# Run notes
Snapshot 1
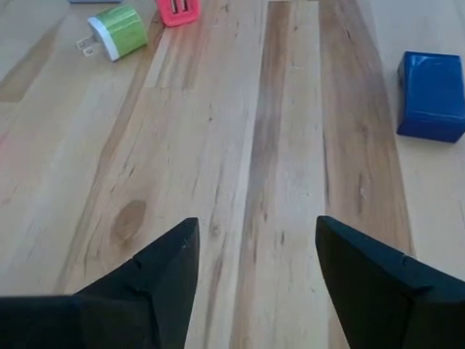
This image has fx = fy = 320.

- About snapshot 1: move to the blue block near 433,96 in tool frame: 0.109m to the right, 0.035m up and 0.096m forward
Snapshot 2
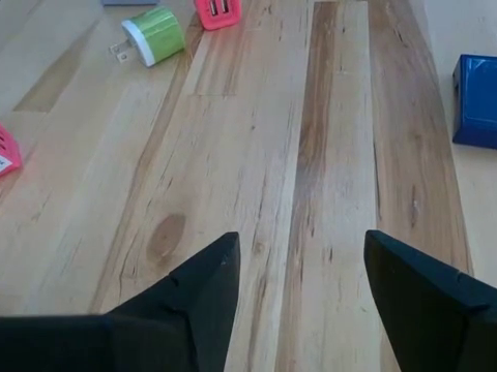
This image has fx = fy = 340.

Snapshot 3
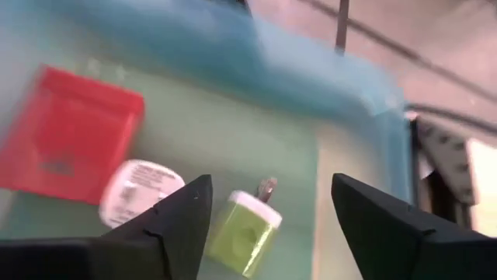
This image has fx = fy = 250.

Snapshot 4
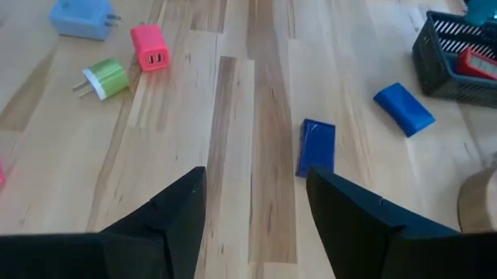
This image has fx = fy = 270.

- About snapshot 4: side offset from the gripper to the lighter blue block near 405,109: 0.184m to the right
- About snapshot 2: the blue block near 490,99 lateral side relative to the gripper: right
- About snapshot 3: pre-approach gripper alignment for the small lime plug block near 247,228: 0.013m to the left and 0.028m down
